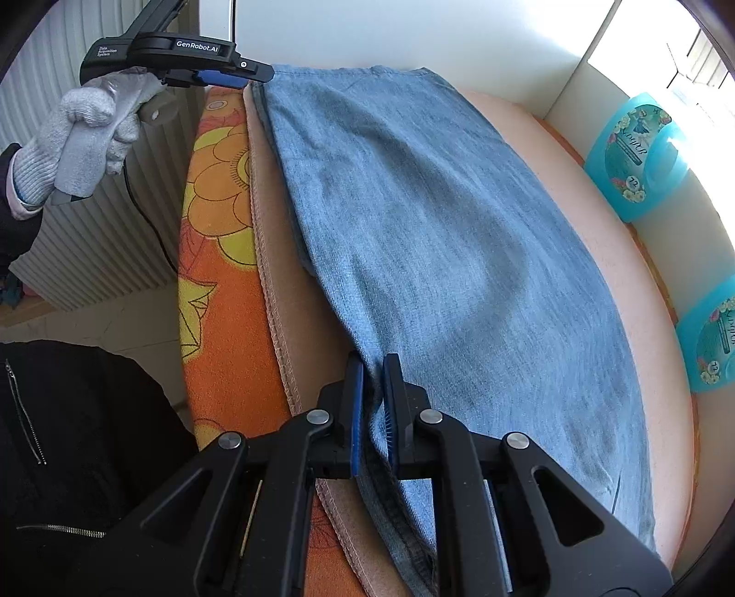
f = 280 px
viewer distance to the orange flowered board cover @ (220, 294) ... 13.5 cm
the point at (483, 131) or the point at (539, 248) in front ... the point at (539, 248)
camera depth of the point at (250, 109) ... 21.3 cm
